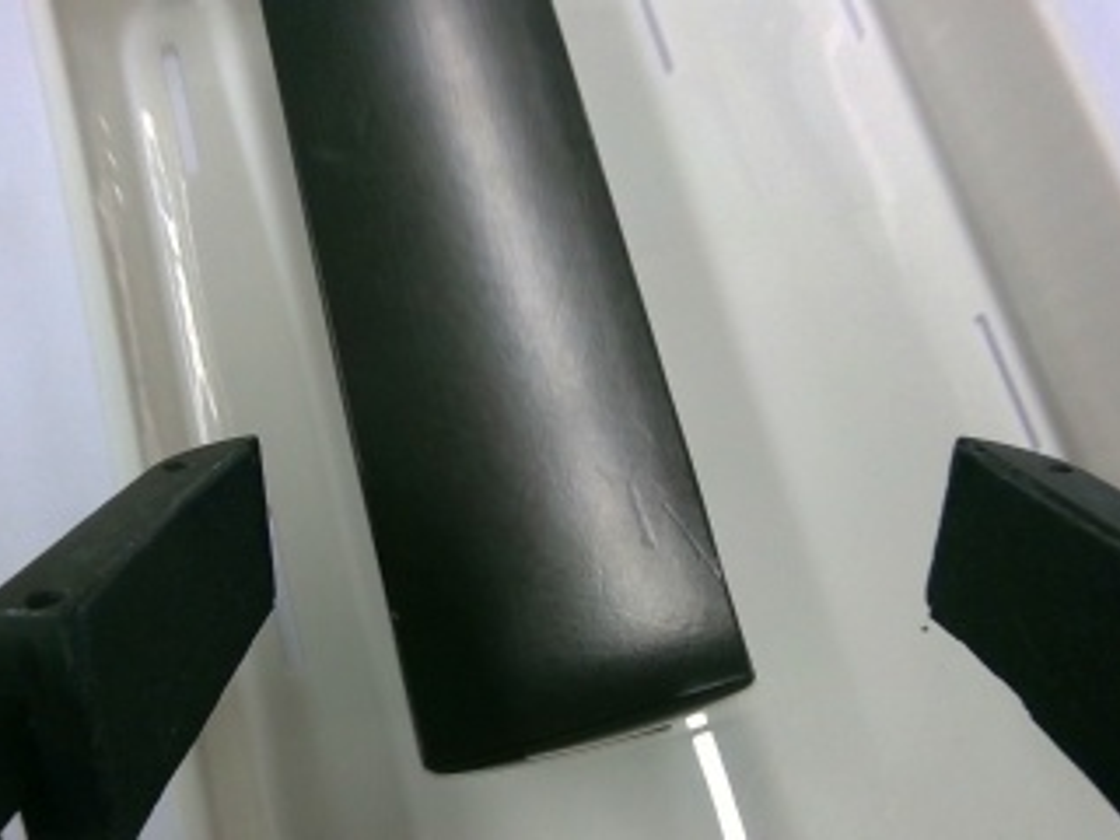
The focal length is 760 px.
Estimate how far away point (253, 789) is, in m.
0.149
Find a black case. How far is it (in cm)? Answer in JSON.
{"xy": [495, 351], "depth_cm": 11.3}
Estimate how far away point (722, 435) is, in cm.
17.4
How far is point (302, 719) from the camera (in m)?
0.152
